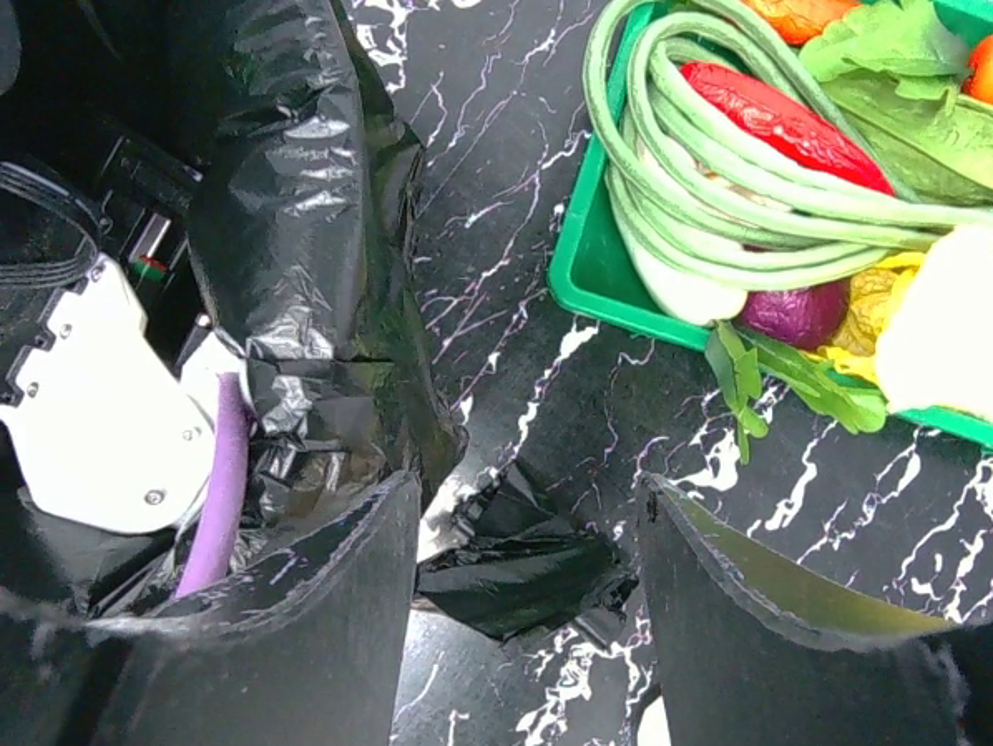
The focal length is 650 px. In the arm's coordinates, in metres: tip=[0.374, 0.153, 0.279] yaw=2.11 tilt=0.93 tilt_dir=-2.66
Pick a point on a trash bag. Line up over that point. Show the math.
Trash bag: at (528, 574)
Where the gripper would land: (505, 460)
Offset right in the picture ≈ 0.012 m
Offset up in the picture ≈ -0.060 m
Picture right, in the arm's axes = (cos(yaw), sin(yaw)) = (cos(2.11), sin(2.11)) = (-0.513, 0.858)
Picture up, in the arm's axes = (-sin(yaw), cos(yaw)) = (-0.858, -0.513)
Move = offset right * picture right + offset up * picture up = 0.012 * (-0.513, 0.858) + (-0.060) * (-0.858, -0.513) = (0.045, 0.041) m
New position = tip + move = (0.374, 0.153) + (0.045, 0.041) = (0.419, 0.194) m
Length of the move = sqrt(0.045^2 + 0.041^2) = 0.061 m
Lined up before the move (within 0.02 m)? 0.061 >= 0.02, so no
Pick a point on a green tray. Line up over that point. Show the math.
Green tray: at (585, 253)
Where the gripper would land: (505, 460)
Offset right in the picture ≈ 0.049 m
Offset up in the picture ≈ 0.125 m
Picture right, in the arm's axes = (cos(yaw), sin(yaw)) = (cos(2.11), sin(2.11)) = (-0.513, 0.858)
Picture up, in the arm's axes = (-sin(yaw), cos(yaw)) = (-0.858, -0.513)
Move = offset right * picture right + offset up * picture up = 0.049 * (-0.513, 0.858) + 0.125 * (-0.858, -0.513) = (-0.132, -0.022) m
New position = tip + move = (0.374, 0.153) + (-0.132, -0.022) = (0.242, 0.131) m
Length of the move = sqrt((-0.132)^2 + (-0.022)^2) = 0.134 m
Lined up before the move (within 0.02 m)? 0.134 >= 0.02, so no
